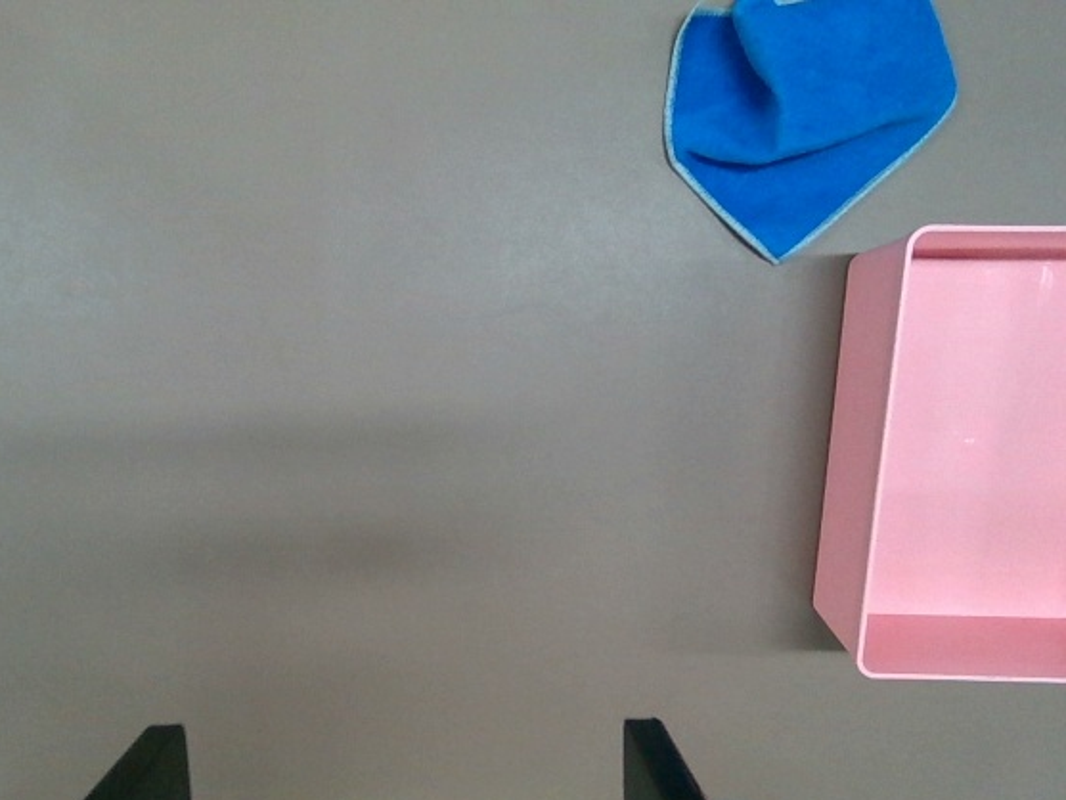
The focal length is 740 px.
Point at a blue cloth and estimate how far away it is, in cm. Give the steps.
Pixel: (800, 100)
Opposite edges: (666, 131), (932, 131)
Size in pixels = 932 − 666 = 266 px
Real size ≈ 19.7 cm
Depth = focal length × real size / size in pixels = 740 × 19.7 / 266 = 54.8 cm
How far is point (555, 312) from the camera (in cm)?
60.4
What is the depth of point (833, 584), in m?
0.595
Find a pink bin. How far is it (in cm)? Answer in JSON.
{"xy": [940, 575], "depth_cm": 62.7}
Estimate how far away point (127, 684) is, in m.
0.684
